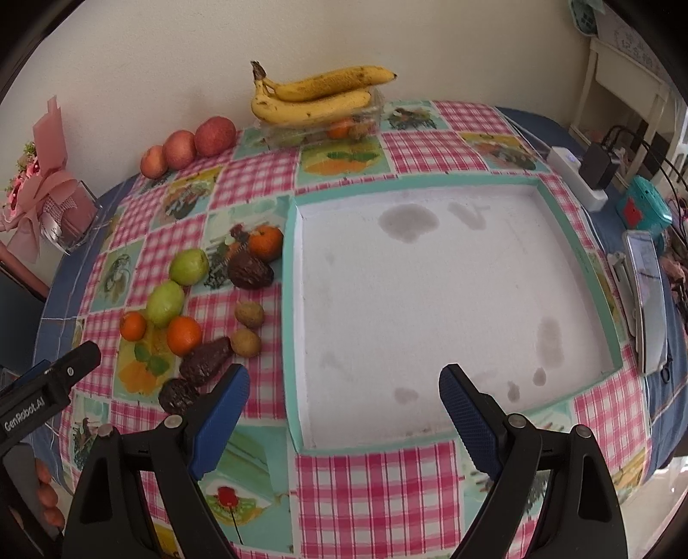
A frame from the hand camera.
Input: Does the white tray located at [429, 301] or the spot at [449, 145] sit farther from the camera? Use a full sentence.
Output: Of the white tray located at [429, 301] and the spot at [449, 145], the camera is farther from the spot at [449, 145].
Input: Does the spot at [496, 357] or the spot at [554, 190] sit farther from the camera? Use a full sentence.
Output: Of the spot at [496, 357] and the spot at [554, 190], the camera is farther from the spot at [554, 190].
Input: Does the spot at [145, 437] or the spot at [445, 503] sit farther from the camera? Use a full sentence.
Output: Of the spot at [145, 437] and the spot at [445, 503], the camera is farther from the spot at [445, 503].
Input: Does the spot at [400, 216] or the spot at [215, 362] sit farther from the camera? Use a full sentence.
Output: Of the spot at [400, 216] and the spot at [215, 362], the camera is farther from the spot at [400, 216].
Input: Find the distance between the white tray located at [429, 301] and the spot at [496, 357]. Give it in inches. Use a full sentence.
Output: The straight-line distance between the white tray located at [429, 301] and the spot at [496, 357] is 2.9 inches.
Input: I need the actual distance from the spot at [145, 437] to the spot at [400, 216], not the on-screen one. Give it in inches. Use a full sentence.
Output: The Euclidean distance from the spot at [145, 437] to the spot at [400, 216] measures 10.2 inches.
